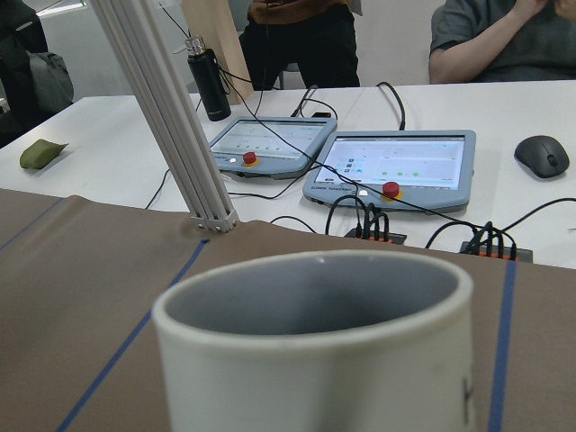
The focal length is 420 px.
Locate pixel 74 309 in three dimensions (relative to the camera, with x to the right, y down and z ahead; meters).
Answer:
(-0.297, 0.131, 0.575)

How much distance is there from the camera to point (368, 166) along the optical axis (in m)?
0.808

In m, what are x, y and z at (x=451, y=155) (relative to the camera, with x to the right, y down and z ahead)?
(0.301, -0.110, 0.773)

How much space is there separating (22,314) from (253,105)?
0.845 m

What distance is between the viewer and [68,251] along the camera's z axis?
0.687 meters

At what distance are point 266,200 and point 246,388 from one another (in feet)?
2.556

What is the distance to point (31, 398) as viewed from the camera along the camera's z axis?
474 mm

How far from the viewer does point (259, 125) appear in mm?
1058

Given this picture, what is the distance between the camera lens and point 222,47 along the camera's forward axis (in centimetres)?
118.0

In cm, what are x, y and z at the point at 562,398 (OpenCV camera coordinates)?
(23.1, 15.6, 35.0)

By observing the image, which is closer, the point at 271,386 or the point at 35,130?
the point at 271,386

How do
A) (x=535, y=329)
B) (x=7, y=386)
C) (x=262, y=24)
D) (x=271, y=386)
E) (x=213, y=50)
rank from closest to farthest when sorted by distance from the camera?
(x=271, y=386), (x=535, y=329), (x=7, y=386), (x=213, y=50), (x=262, y=24)

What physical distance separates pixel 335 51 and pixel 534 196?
0.971 meters

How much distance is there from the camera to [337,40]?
1452mm

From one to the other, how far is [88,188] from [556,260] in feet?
3.368

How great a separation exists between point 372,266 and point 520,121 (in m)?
0.868

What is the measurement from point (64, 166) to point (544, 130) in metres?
1.224

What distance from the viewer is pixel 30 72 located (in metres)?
2.345

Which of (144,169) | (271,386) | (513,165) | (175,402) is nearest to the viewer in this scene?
(271,386)

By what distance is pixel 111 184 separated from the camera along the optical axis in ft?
3.486

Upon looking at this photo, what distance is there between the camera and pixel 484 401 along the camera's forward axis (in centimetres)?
36.2

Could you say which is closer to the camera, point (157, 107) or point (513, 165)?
point (157, 107)

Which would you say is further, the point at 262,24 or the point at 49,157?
the point at 262,24
